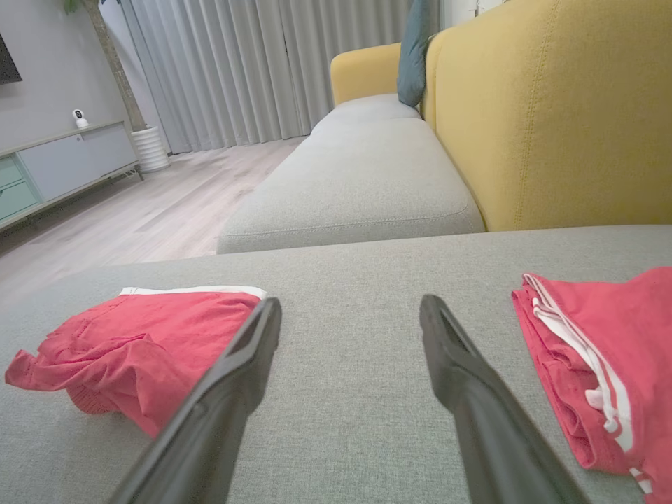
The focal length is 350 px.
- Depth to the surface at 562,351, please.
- About 239 mm from the camera.
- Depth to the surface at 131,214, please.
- About 2193 mm from the camera.
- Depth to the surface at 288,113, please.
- About 3764 mm from the camera.
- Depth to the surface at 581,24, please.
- About 446 mm from the camera.
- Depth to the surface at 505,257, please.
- About 398 mm from the camera.
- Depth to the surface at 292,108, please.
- About 3733 mm from the camera.
